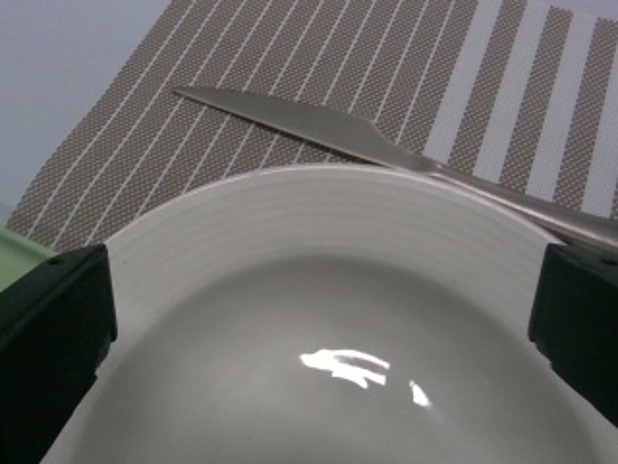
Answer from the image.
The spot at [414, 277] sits 140 millimetres from the camera.
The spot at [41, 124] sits 191 millimetres from the camera.
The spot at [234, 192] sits 140 millimetres from the camera.
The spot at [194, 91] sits 199 millimetres from the camera.
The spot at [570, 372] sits 84 millimetres from the camera.
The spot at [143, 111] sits 195 millimetres from the camera.
